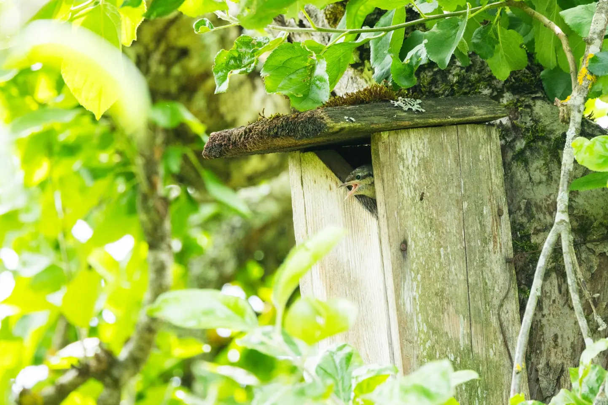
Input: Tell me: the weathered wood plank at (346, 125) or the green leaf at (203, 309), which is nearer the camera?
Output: the green leaf
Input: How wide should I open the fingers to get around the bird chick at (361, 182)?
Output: about 5.1 cm
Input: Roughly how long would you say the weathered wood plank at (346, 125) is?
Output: about 33.4 cm
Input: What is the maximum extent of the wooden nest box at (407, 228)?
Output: about 39.2 cm
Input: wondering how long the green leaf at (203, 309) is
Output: about 7.7 cm
